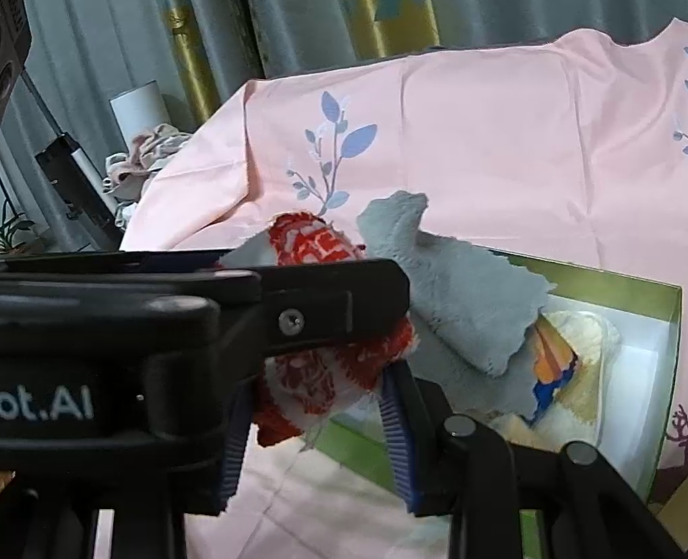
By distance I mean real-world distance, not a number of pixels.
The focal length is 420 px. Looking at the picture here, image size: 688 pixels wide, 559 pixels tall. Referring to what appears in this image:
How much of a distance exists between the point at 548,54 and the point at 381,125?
0.870 ft

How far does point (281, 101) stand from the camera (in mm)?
627

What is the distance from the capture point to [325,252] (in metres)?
0.108

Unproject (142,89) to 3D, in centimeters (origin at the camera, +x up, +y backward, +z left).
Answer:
(53.9, -99.4, 57.7)

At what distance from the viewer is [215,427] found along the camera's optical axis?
0.041 m

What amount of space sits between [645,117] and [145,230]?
2.625 ft

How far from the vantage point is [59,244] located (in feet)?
6.302

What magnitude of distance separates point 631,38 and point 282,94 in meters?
0.797

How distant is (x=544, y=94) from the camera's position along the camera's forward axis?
17.75 inches

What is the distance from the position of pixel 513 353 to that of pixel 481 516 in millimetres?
189

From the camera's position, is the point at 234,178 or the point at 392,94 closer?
the point at 392,94

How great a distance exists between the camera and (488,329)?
8.75 inches

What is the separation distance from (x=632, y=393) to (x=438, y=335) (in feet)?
0.580

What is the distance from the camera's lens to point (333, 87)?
0.585 metres

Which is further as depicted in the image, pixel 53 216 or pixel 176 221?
pixel 53 216

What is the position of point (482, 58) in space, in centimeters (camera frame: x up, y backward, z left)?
(30.8, -50.4, -20.2)

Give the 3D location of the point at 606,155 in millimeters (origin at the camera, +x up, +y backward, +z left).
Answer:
(145, -425, -332)

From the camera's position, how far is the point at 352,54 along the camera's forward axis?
96.2 cm

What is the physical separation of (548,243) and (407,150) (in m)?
0.232

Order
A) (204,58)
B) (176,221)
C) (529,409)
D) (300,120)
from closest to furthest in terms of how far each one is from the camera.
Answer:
(529,409) < (300,120) < (176,221) < (204,58)

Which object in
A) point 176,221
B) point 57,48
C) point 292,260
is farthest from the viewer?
point 57,48

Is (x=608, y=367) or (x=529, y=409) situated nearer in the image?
(x=529, y=409)

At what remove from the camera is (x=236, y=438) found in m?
0.081
